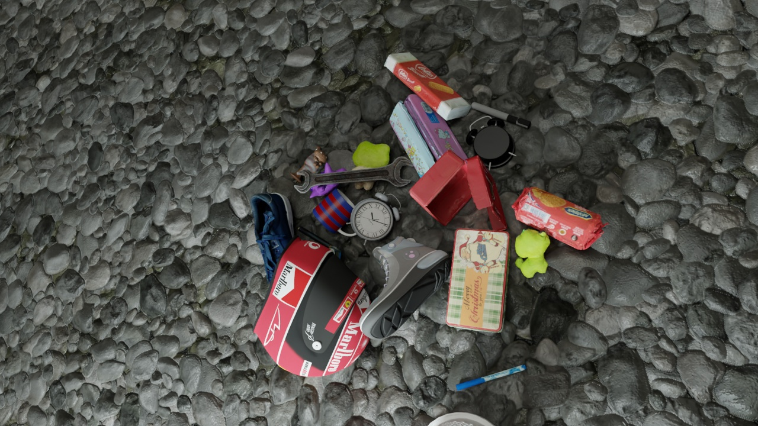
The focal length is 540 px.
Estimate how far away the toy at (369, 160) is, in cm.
126.9
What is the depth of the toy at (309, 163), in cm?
133.1
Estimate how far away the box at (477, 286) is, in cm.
110.3
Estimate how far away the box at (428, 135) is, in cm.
123.2
